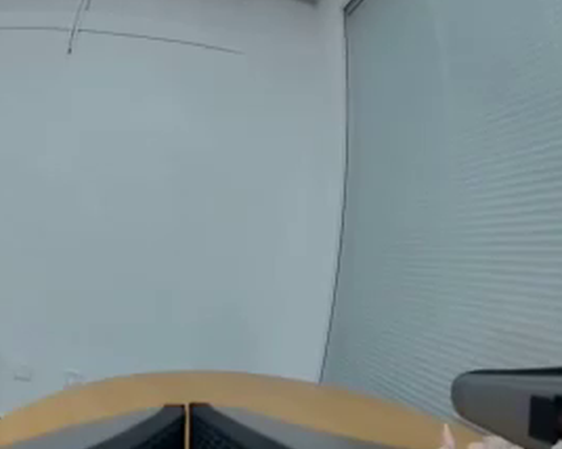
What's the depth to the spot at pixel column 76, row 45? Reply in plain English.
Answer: The spot at pixel column 76, row 45 has a depth from the camera of 1.26m.
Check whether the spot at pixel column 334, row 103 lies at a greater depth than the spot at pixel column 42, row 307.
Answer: Yes
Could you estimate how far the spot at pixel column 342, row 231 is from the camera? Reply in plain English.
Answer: The camera depth at the spot at pixel column 342, row 231 is 1.41m.
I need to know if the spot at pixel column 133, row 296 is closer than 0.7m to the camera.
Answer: No
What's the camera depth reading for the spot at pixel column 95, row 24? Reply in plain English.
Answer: The distance from the camera to the spot at pixel column 95, row 24 is 1.31m.
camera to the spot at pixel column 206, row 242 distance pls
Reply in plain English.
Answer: Looking through the camera, the spot at pixel column 206, row 242 is about 1.44m away.
